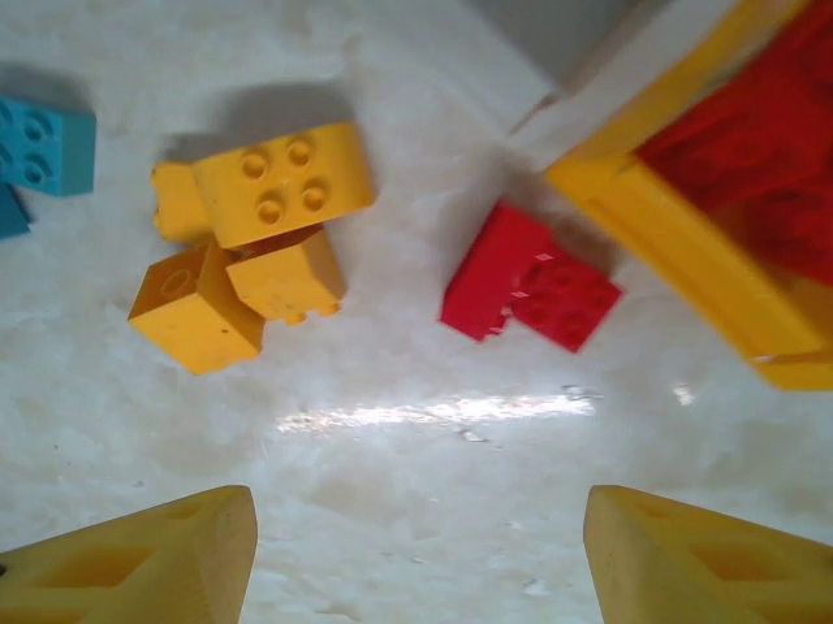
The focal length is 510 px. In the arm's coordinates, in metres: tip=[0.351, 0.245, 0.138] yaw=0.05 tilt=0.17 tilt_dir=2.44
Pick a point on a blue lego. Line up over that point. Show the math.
Blue lego: at (47, 142)
Spot straight below the gripper: (452, 324)
Error right in the image ≈ -0.155 m
Error up in the image ≈ 0.065 m
Image right, in the arm's axes = (cos(yaw), sin(yaw)) = (cos(0.05), sin(0.05)) = (0.999, 0.050)
Image up, in the arm's axes = (-sin(yaw), cos(yaw)) = (-0.050, 0.999)
Move = error right · image right + error up · image up = -0.155 · (0.999, 0.050) + 0.065 · (-0.050, 0.999) = (-0.158, 0.057) m
New position = tip + move = (0.351, 0.245) + (-0.158, 0.057) = (0.193, 0.302) m
Distance to move = √((-0.158)² + 0.057²) = 0.168 m
Lined up already (within 0.02 m)? 0.168 ≥ 0.02, so no
